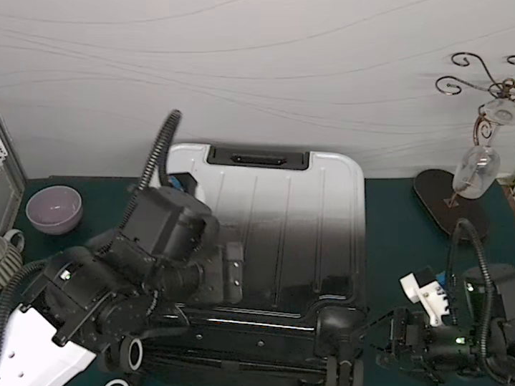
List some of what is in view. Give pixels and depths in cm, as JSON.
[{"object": "black metal hook stand", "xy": [457, 215], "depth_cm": 116.8}, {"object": "clear wine glass", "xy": [478, 170], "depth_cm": 100.3}]
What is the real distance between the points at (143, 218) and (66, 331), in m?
0.118
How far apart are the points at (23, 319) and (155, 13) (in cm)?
69.4
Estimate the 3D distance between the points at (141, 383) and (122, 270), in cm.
48.0
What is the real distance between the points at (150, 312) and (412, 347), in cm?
33.8
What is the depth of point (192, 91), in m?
1.099
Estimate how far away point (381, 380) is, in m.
0.729
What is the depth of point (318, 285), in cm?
78.9
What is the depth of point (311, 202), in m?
0.895
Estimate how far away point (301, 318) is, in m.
0.755
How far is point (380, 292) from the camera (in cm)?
78.6
